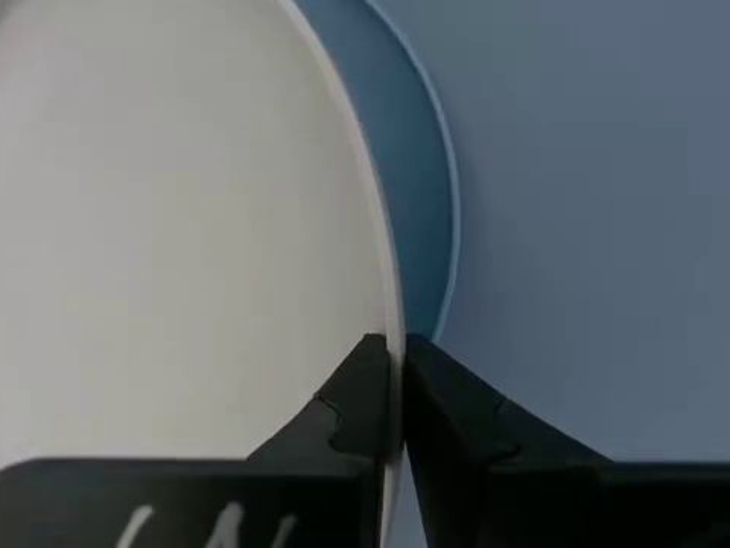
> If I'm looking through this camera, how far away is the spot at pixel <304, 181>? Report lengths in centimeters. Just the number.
12.2
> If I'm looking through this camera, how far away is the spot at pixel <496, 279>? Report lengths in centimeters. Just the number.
18.8
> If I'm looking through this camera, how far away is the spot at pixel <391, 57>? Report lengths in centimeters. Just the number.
19.2
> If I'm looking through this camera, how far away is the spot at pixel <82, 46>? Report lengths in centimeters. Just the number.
15.5
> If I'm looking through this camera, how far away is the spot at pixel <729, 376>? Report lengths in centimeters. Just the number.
16.7
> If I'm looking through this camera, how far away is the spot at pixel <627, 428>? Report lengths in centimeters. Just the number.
17.4
